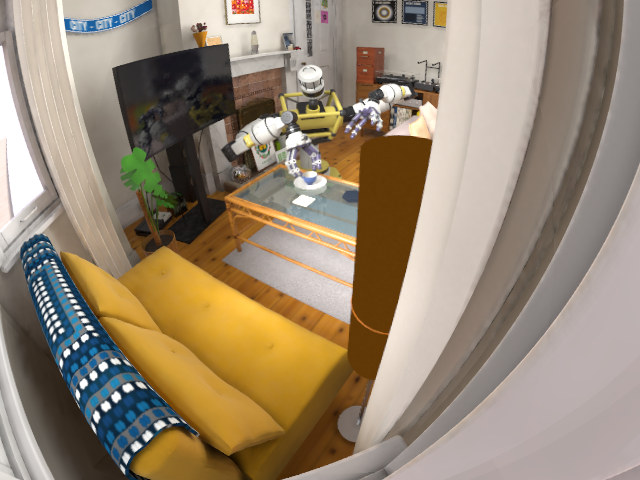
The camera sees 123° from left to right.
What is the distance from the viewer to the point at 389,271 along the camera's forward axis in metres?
0.417

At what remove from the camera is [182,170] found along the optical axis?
7.644 feet

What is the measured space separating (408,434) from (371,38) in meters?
4.223

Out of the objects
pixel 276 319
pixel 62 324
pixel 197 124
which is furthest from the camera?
pixel 197 124

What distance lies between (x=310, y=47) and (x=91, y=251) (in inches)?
126.15

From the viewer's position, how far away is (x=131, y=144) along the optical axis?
4.477 ft

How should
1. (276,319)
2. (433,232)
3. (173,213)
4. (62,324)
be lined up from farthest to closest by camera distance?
(173,213) > (276,319) > (62,324) > (433,232)

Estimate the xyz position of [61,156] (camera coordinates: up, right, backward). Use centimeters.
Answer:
(36.2, -112.1, -91.5)

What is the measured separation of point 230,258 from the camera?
191.4cm

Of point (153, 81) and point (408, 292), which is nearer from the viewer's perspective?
point (408, 292)

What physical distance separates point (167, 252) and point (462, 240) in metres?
1.526

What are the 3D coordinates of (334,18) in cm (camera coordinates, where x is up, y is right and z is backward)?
(293.1, 19.2, -319.1)

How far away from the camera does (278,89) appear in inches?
114.09

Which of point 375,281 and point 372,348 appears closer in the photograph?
point 375,281

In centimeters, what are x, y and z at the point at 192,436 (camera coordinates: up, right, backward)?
(-38.9, -25.2, -46.4)

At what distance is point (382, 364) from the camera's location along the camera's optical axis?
0.377 meters

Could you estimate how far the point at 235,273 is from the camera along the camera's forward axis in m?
1.809

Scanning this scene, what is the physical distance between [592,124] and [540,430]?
0.191 m

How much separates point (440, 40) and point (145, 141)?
3433mm

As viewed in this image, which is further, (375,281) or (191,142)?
(191,142)

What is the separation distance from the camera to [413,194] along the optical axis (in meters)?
0.334

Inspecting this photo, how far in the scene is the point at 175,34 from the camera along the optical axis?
177.5 cm

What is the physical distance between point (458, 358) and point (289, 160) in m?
1.594
